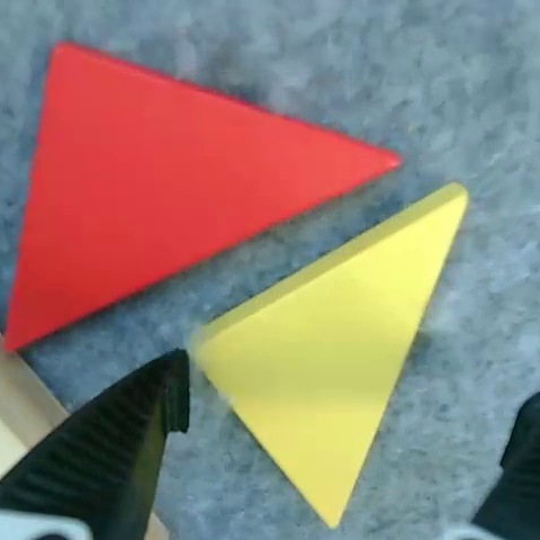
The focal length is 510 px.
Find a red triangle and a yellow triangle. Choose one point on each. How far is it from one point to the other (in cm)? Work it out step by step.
Red triangle: at (153, 186), depth ~ 9.9 cm
Yellow triangle: at (338, 349), depth ~ 11.2 cm
Offset across the image ~ 5.2 cm
Depth offset = 11.2 - 9.9 = 1.3 cm
Total distance = sqrt(offset across the image**2 + depth offset**2) = sqrt(5.2**2 + 1.3**2) = 5.4 cm
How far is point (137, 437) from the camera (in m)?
0.095
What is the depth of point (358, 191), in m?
0.108
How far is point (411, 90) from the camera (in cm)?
10.0
